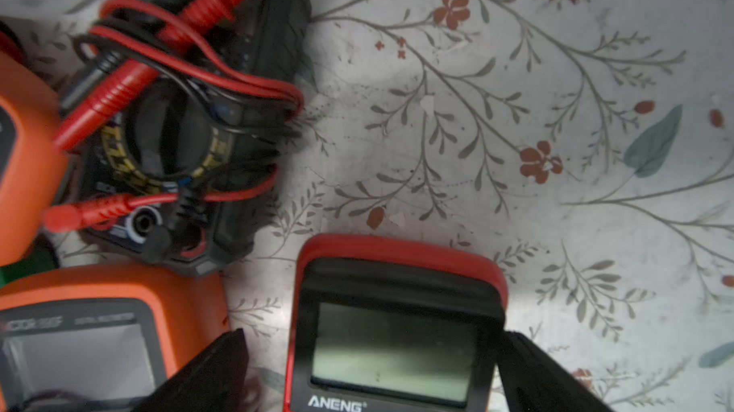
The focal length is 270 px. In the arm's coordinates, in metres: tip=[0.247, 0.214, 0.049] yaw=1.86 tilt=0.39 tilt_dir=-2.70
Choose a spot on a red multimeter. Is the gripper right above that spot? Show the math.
Red multimeter: at (393, 357)
Going straight down, the gripper lands at: (379, 331)
Offset right in the image ≈ 0.005 m
Offset up in the image ≈ -0.010 m
Image right, in the arm's axes = (cos(yaw), sin(yaw)) = (cos(1.86), sin(1.86)) = (-0.285, 0.958)
Image up, in the arm's axes = (-sin(yaw), cos(yaw)) = (-0.958, -0.285)
Move = offset right × image right + offset up × image up = 0.005 × (-0.285, 0.958) + (-0.010) × (-0.958, -0.285) = (0.008, 0.008) m
New position = tip + move = (0.247, 0.214) + (0.008, 0.008) = (0.255, 0.222) m
Length of the move = √(0.008² + 0.008²) = 0.011 m
Lined up (within 0.02 m)? 0.011 < 0.02, so yes
